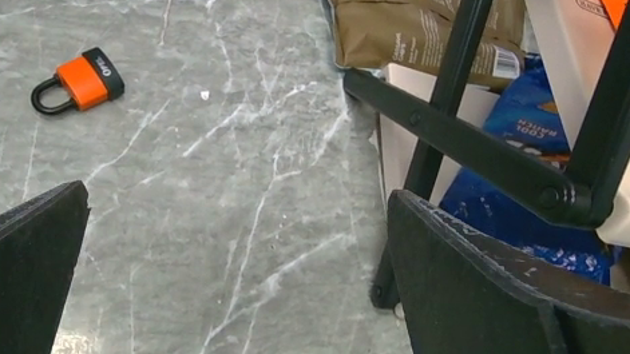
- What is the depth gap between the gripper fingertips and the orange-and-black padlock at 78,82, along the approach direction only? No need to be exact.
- around 23 cm
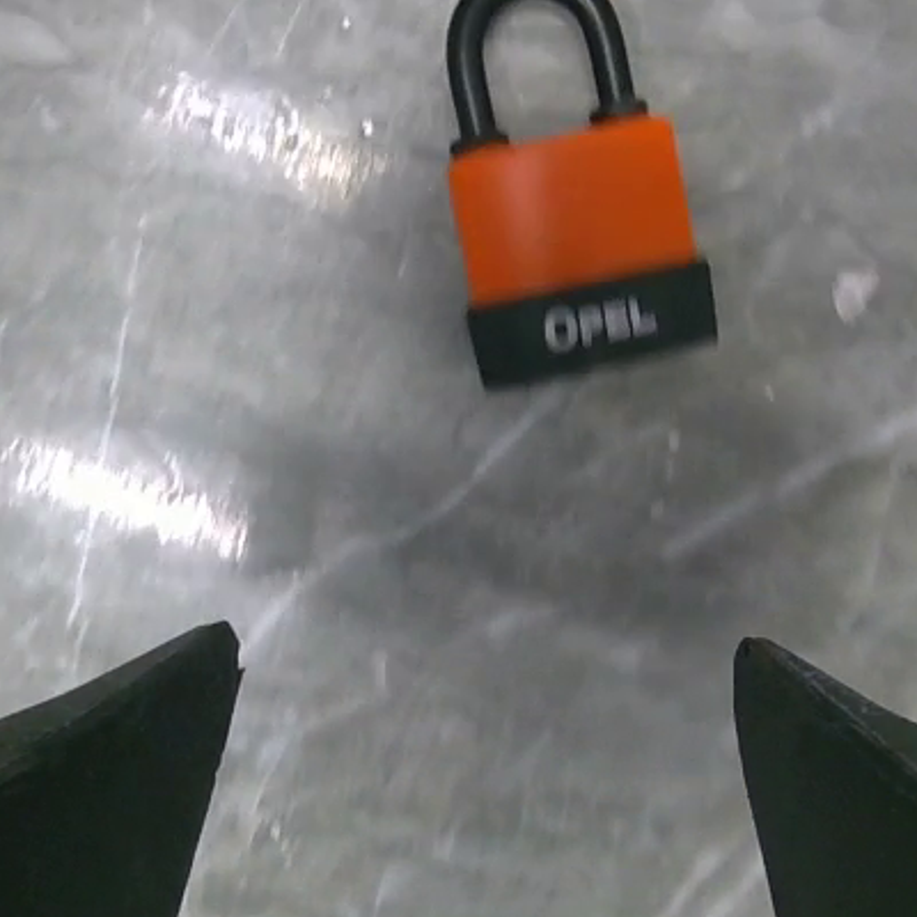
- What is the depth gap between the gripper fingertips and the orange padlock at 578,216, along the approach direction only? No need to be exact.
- around 7 cm
